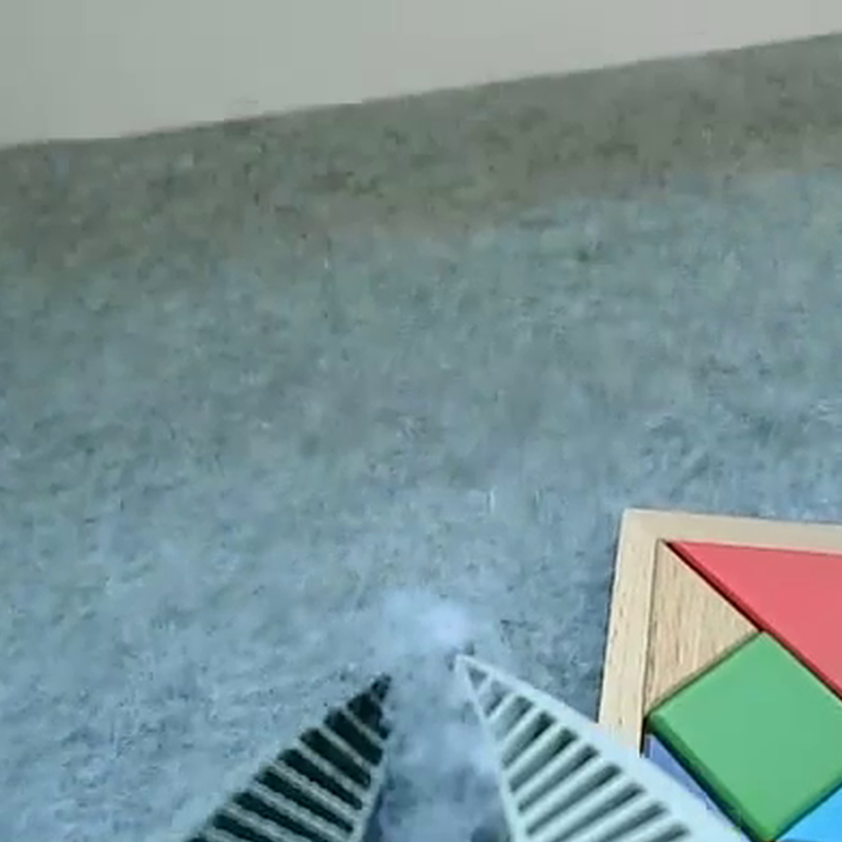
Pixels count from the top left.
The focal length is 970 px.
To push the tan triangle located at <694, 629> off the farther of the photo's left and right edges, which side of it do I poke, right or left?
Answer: Right
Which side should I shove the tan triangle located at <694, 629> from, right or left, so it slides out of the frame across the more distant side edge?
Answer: Right
